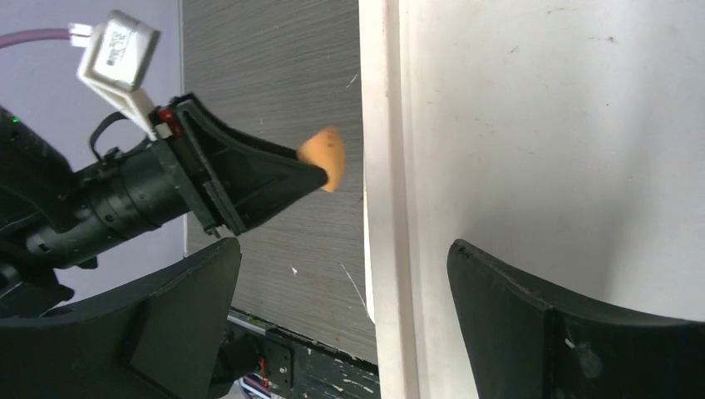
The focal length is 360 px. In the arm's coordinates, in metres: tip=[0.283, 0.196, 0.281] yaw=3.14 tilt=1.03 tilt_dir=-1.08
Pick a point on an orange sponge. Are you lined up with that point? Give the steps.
Orange sponge: pixel (322, 151)
Going straight down, the gripper lands at: (369, 242)
Offset right in the image ≈ -0.102 m
Offset up in the image ≈ 0.058 m
Image right, in the arm's axes = (cos(yaw), sin(yaw)) = (cos(3.14), sin(3.14)) = (-1.000, 0.002)
Image up, in the arm's axes = (-sin(yaw), cos(yaw)) = (-0.002, -1.000)
Move = offset right · image right + offset up · image up = -0.102 · (-1.000, 0.002) + 0.058 · (-0.002, -1.000) = (0.102, -0.058) m
New position = tip + move = (0.283, 0.196) + (0.102, -0.058) = (0.385, 0.138) m
Length of the move = √(0.102² + (-0.058)²) = 0.117 m
Lined up (within 0.02 m)? 0.117 ≥ 0.02, so no
